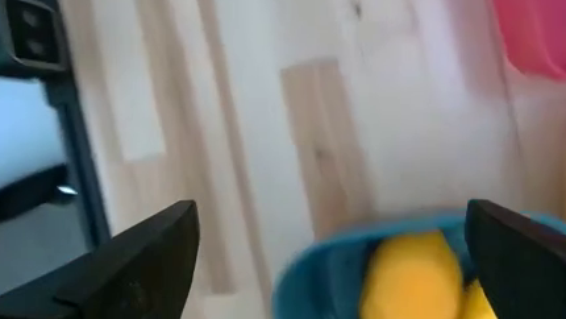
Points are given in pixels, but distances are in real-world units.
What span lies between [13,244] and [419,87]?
1385 mm

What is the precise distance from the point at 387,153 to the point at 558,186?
101mm

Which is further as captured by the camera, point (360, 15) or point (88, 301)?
point (360, 15)

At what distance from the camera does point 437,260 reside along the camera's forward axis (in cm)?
21.8

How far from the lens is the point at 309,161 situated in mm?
273

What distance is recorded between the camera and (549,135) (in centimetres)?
24.5

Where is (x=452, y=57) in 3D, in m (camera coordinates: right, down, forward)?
(0.101, -0.061, 0.252)

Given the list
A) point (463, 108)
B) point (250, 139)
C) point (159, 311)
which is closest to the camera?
point (159, 311)

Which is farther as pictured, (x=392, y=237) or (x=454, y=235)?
(x=454, y=235)

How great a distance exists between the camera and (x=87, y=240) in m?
0.306

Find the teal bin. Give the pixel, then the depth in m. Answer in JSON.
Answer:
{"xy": [302, 290], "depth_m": 0.235}

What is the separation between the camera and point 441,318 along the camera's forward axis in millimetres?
216

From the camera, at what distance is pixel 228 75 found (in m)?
0.279

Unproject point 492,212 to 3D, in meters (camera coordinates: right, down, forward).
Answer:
(0.047, 0.012, 0.095)

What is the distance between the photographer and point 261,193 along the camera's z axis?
28.1 centimetres

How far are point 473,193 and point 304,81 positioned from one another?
0.124 metres

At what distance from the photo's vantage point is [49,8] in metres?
0.281

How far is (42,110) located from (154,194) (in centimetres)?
31.4
